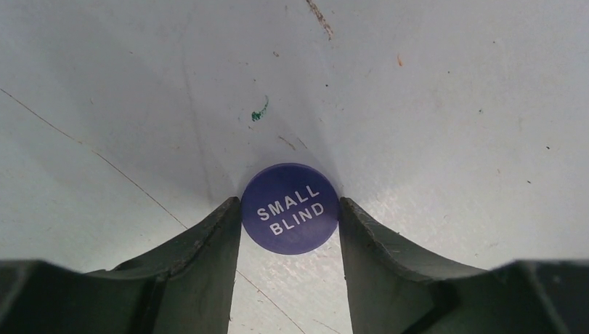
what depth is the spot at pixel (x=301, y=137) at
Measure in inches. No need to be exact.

About 6 inches

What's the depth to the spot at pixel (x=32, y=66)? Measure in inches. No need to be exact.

About 5 inches

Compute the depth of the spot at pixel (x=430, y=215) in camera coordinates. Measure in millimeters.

About 154 millimeters

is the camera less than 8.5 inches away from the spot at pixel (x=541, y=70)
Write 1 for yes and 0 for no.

1

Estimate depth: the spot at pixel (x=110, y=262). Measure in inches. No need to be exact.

About 6 inches

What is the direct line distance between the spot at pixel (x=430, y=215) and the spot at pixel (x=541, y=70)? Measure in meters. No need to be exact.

About 0.08 meters

